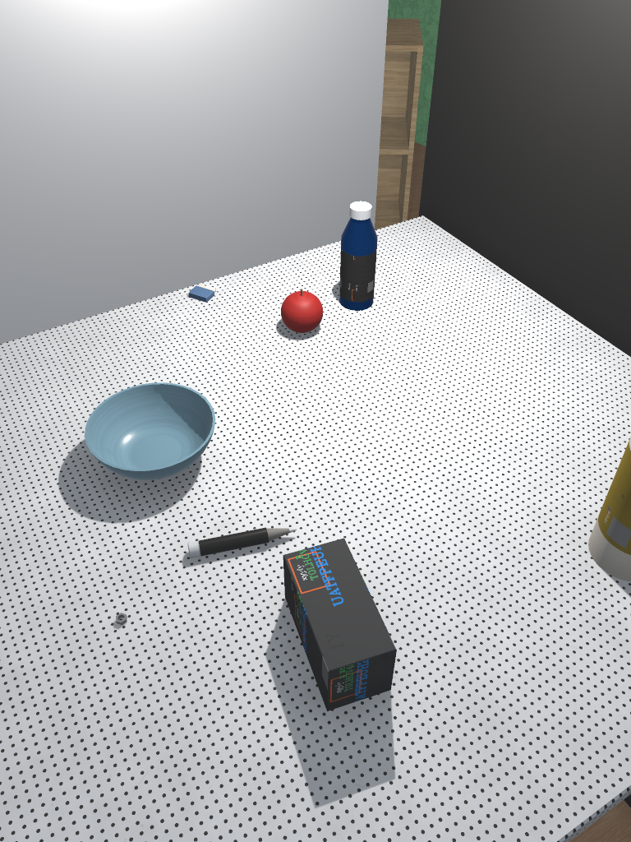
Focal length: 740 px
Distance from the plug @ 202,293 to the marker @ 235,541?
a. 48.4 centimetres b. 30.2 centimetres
a
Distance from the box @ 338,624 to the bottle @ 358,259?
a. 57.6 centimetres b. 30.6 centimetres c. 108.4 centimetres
a
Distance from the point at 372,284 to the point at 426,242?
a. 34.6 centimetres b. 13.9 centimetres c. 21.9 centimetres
c
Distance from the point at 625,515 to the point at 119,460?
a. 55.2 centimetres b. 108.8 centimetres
a
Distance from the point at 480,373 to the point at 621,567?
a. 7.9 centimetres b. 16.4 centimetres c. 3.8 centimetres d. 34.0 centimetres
d
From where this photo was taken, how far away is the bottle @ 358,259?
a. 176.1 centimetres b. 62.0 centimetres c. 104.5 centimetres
c
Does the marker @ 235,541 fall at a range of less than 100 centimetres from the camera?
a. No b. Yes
b
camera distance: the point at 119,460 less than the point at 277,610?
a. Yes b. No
b
